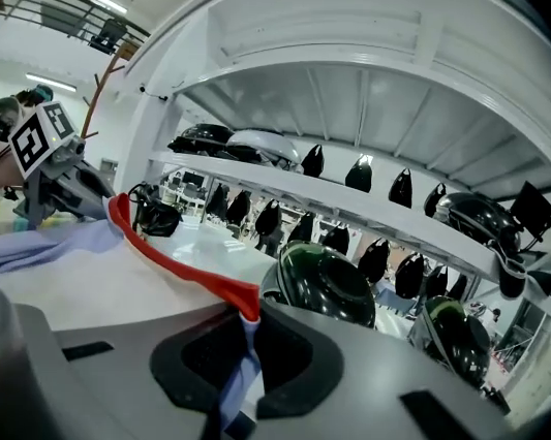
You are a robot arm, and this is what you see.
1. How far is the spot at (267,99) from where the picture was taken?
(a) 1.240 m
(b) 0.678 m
(b) 0.678 m
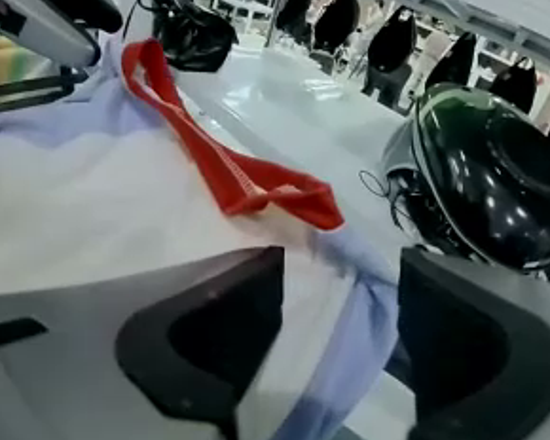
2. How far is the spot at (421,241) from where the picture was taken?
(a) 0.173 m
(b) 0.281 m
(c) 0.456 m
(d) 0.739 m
(c) 0.456 m
